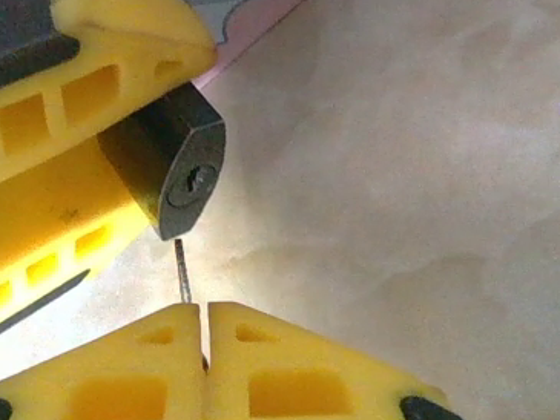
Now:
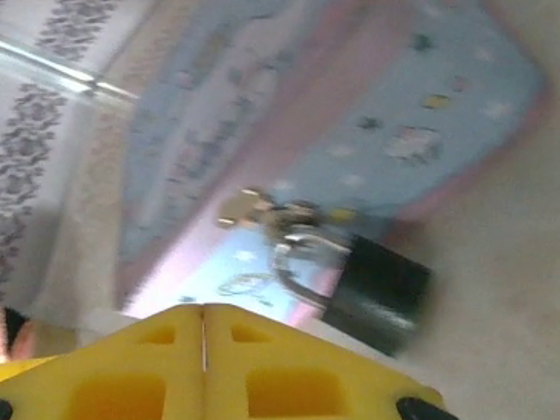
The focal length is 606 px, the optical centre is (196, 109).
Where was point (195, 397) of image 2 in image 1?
on the gripper
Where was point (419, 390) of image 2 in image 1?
on the gripper
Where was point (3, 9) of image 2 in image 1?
out of view
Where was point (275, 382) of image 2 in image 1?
on the gripper
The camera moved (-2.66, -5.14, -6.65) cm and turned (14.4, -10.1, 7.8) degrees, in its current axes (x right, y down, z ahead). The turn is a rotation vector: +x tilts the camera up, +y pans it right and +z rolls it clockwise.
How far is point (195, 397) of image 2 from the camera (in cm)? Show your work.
Same point in image 1: it moves with the camera, so can't triangulate
Depth by eye ~ 6.5 cm
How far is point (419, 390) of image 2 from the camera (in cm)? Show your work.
Same point in image 1: it moves with the camera, so can't triangulate
Depth by eye ~ 6.6 cm
